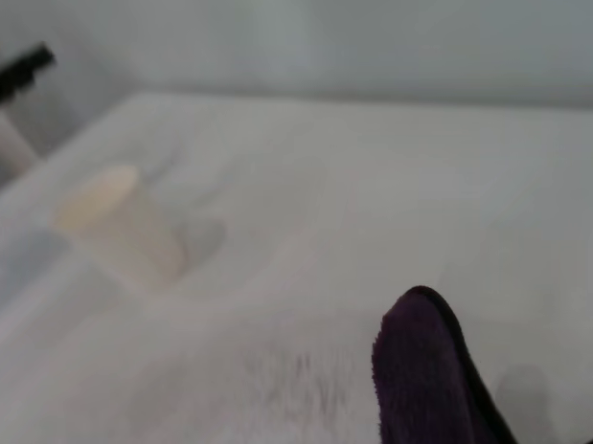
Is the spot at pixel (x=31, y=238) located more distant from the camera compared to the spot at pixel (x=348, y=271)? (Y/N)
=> Y.
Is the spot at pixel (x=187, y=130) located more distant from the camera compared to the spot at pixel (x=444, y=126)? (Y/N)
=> Y.
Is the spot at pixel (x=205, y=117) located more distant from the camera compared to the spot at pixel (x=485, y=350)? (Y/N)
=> Y.
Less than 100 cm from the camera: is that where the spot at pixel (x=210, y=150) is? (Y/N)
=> Y.
